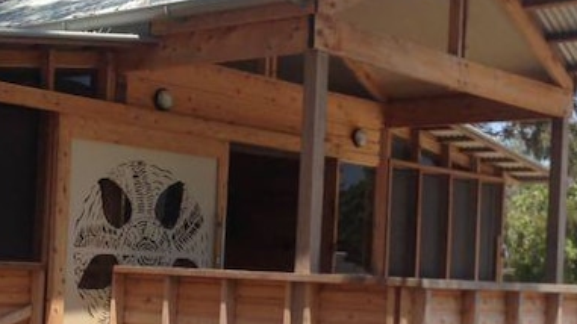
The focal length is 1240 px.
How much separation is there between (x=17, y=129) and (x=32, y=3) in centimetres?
360

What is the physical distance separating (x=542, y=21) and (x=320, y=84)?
3.55m

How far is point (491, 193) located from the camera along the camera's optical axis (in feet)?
50.2

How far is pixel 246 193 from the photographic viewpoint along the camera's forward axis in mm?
14688

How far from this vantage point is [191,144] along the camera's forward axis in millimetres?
10455

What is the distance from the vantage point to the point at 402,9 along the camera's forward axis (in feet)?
33.8

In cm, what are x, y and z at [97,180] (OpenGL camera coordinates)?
(-149, -15, -969)

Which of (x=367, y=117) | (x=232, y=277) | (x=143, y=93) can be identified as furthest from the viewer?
(x=367, y=117)

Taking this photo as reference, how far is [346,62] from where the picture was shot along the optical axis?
475 inches

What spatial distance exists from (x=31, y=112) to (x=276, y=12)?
2113 mm

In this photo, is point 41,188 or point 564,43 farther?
point 564,43

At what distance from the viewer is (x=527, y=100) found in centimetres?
1109

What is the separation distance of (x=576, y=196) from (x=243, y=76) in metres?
24.2

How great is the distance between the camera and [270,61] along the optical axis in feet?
37.9

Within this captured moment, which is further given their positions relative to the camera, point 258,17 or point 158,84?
point 158,84

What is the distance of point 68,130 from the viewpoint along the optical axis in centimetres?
939

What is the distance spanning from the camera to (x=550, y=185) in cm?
1175

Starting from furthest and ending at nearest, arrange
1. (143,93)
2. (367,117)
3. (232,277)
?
(367,117) > (143,93) > (232,277)

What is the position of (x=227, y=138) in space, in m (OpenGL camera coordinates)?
(-0.53, 0.21, -10.82)

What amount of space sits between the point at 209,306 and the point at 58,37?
217 centimetres

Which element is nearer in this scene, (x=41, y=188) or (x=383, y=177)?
(x=41, y=188)

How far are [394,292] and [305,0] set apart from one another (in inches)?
80.1

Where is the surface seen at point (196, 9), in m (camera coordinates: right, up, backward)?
(-0.64, 1.05, -8.55)
